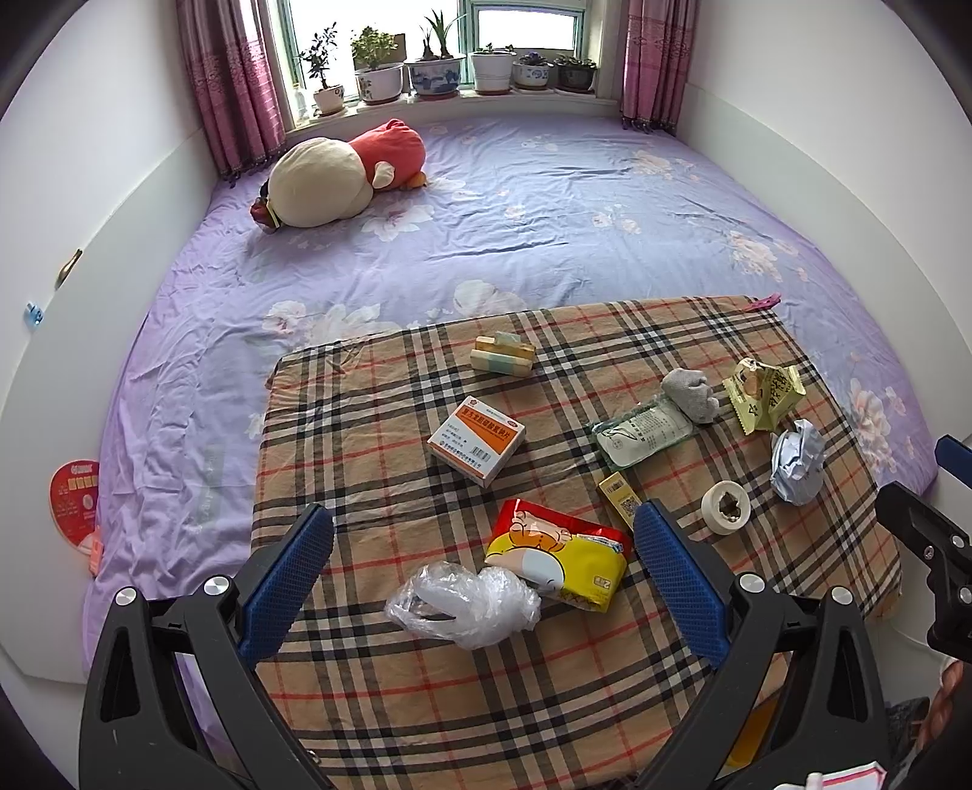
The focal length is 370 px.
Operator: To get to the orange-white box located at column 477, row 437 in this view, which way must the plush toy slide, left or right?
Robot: right
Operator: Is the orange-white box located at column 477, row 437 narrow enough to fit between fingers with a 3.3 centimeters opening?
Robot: no
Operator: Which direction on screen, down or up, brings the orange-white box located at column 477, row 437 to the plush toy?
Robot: up
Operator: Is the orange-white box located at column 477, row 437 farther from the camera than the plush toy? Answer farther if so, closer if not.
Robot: closer
